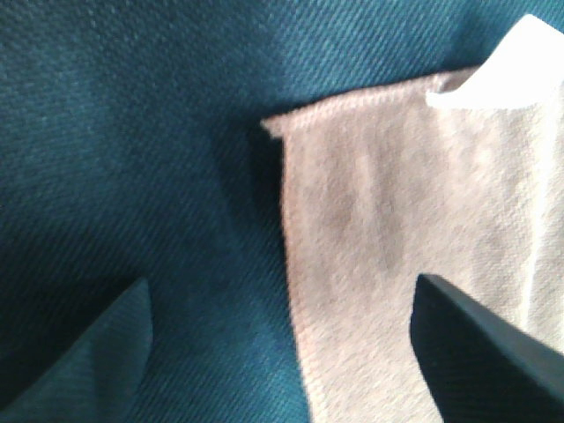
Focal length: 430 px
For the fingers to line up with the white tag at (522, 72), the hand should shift 7.1 centimeters to the right.
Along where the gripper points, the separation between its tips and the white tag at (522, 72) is 3.0 centimeters.
